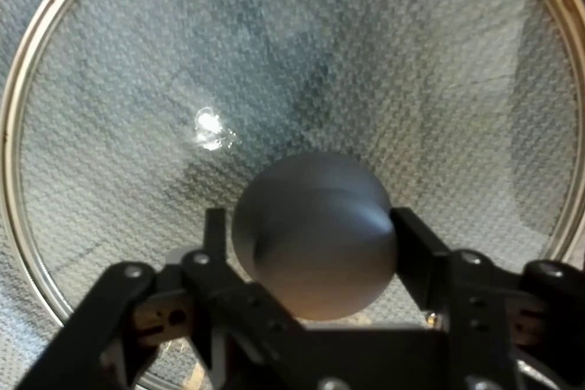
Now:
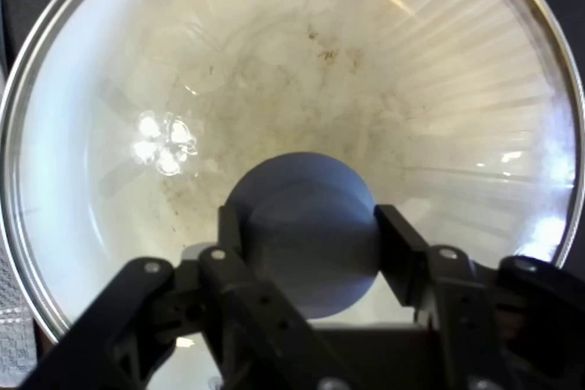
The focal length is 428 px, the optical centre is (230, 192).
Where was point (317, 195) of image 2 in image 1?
moved
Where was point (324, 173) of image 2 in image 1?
moved
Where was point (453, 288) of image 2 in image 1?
on the gripper
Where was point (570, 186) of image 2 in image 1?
out of view
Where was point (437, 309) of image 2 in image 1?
on the gripper
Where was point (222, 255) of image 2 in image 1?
on the gripper
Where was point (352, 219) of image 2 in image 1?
moved
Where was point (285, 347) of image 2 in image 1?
on the gripper
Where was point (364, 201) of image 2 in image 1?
moved
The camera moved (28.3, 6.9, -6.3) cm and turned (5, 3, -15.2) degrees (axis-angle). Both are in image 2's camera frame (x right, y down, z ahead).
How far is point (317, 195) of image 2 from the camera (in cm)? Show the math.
Same point in image 1: it moved, so can't triangulate
Depth: about 14.8 cm
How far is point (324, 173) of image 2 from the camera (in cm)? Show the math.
Same point in image 1: it moved, so can't triangulate
Depth: about 15.7 cm
